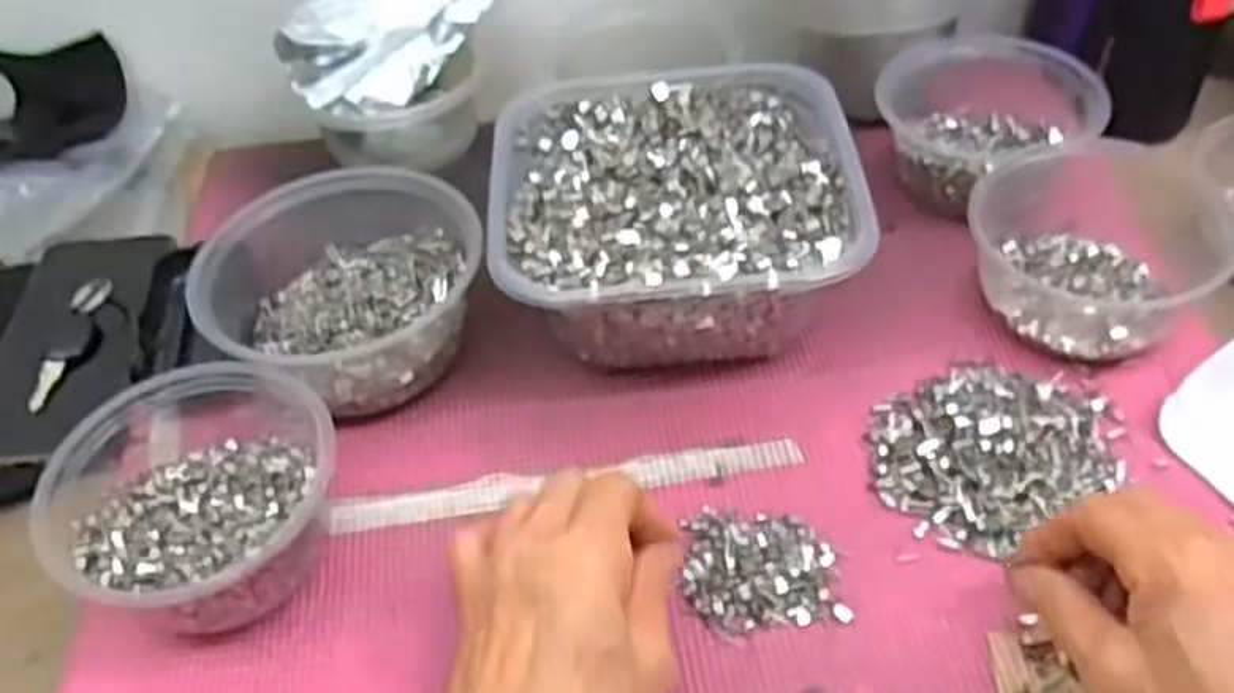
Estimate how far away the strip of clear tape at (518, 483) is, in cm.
48.2
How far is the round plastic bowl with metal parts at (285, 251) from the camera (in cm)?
52.6
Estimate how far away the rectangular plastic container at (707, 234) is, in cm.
53.9
